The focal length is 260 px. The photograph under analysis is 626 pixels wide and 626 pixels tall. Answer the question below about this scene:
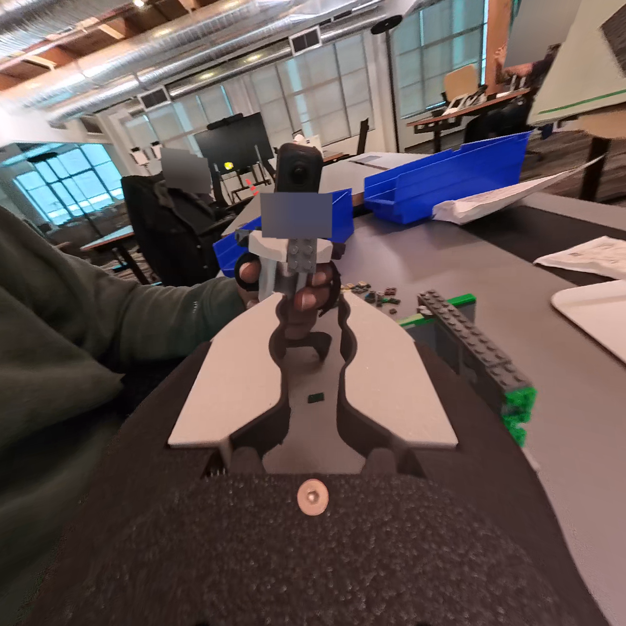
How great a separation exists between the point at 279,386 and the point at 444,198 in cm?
62.5

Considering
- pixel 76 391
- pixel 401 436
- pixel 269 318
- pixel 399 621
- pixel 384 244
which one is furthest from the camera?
pixel 384 244

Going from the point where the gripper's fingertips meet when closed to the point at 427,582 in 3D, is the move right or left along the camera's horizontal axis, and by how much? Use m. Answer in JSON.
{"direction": "right", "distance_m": 0.017}

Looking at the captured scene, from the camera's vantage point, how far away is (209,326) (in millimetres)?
338

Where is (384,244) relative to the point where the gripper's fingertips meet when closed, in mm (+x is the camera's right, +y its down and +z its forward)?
(152, -137, 412)

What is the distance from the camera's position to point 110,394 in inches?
11.97

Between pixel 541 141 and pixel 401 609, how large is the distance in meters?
5.645

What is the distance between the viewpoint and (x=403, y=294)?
38.3 cm

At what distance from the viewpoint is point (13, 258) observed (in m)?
0.285

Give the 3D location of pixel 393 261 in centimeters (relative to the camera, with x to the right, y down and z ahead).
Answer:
(14.6, -9.3, 47.8)

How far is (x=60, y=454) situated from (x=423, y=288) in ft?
1.487

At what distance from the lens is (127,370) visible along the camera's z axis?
1.242ft

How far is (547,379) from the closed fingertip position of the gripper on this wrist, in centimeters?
22.1

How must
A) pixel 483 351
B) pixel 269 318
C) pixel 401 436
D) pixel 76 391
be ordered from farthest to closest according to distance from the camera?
pixel 76 391, pixel 483 351, pixel 269 318, pixel 401 436

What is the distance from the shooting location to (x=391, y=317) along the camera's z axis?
349mm

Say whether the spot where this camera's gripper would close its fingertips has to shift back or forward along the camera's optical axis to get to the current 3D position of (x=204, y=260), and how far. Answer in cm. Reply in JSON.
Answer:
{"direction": "forward", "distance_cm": 117.4}

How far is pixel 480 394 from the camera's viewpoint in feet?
0.573

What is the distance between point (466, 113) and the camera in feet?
8.365

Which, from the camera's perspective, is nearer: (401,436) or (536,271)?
(401,436)

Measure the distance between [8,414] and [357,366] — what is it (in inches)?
11.27

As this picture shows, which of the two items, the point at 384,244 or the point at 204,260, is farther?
the point at 204,260

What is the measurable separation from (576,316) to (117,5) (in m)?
4.433

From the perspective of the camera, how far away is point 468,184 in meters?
0.553

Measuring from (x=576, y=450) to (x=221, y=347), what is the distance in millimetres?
239

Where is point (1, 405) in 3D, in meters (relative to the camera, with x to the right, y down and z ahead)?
(-0.239, 0.071, 0.202)

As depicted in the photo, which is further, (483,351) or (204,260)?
(204,260)

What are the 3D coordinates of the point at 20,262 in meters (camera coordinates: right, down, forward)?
(-0.325, -0.056, 0.292)
